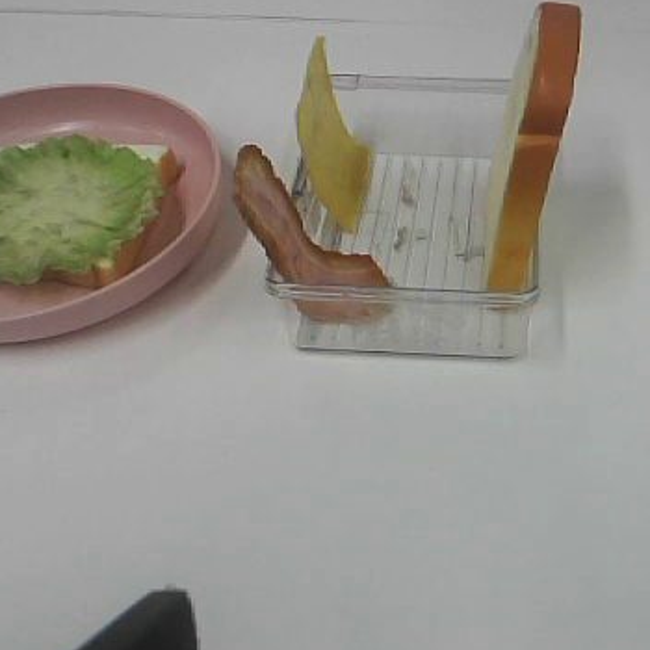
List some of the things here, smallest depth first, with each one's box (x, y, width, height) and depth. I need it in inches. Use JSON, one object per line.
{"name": "bread slice", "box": [485, 2, 96, 290], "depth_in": 16.1}
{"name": "bacon strip", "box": [234, 145, 156, 178], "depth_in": 17.3}
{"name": "yellow cheese slice", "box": [297, 37, 74, 195], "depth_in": 21.1}

